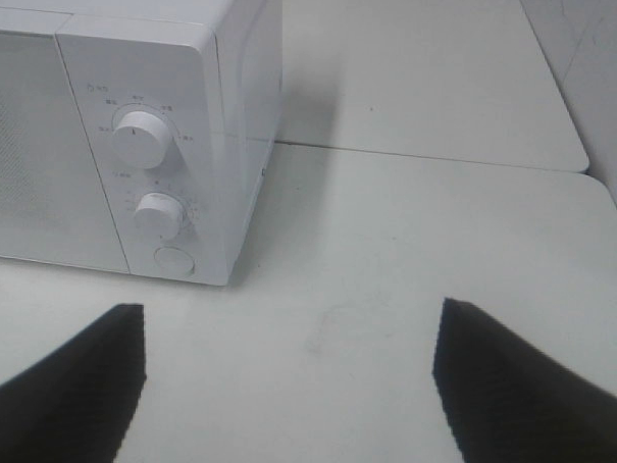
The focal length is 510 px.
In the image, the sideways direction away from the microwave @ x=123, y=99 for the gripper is right.
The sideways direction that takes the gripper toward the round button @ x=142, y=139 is left.
